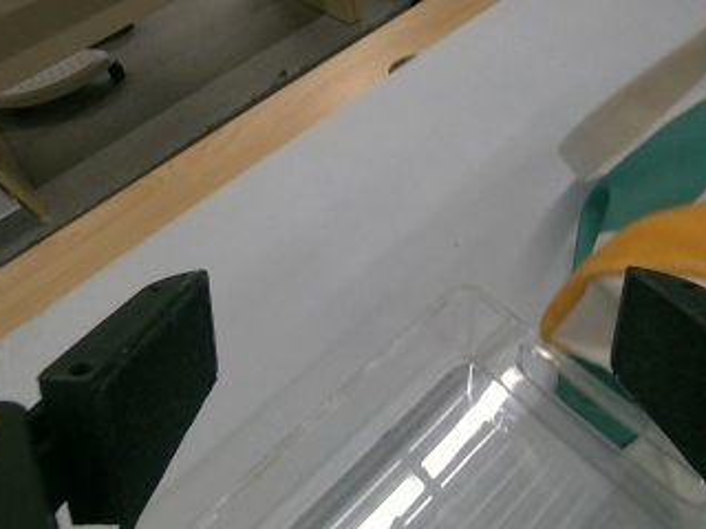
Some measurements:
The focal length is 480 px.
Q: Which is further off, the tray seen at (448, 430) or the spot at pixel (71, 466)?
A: tray seen at (448, 430)
